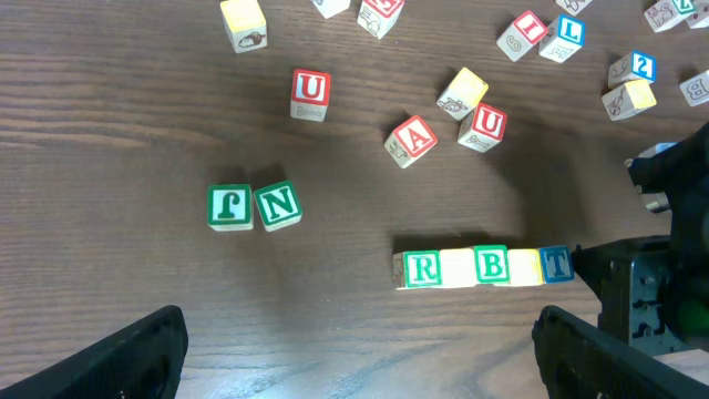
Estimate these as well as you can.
### side-to-side offset of the yellow block @ (638,89) from fingertips
Maybe 11.3 inches to the right.

### How far would the fingers have to move in a straight line to touch the green cube @ (277,197)?
About 7.4 inches from the green cube @ (277,197).

### distance from camera to the yellow block @ (638,89)?
Its depth is about 14.3 inches.

### in gripper-cam coordinates, is the yellow block @ (638,89) an up move or a down move?
Go up.

